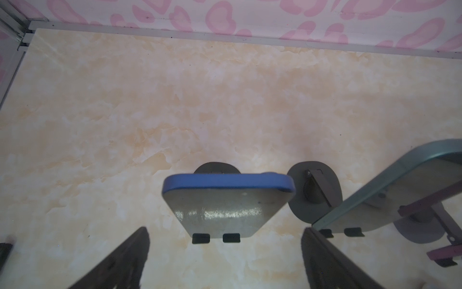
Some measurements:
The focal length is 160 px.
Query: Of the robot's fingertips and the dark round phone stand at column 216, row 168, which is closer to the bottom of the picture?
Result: The robot's fingertips are nearer the bottom of the picture than the dark round phone stand at column 216, row 168.
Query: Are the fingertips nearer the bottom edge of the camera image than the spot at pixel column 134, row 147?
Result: Yes.
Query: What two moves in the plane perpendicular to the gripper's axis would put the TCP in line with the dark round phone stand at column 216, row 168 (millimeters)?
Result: Move the gripper 11 mm left and 51 mm down.
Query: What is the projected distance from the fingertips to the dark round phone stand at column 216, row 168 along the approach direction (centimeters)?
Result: Close to 14.0 cm.
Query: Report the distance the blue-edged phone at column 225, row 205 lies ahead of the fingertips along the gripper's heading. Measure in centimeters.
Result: 0.9 cm ahead.
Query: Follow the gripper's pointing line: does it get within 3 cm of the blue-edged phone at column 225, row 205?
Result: Yes
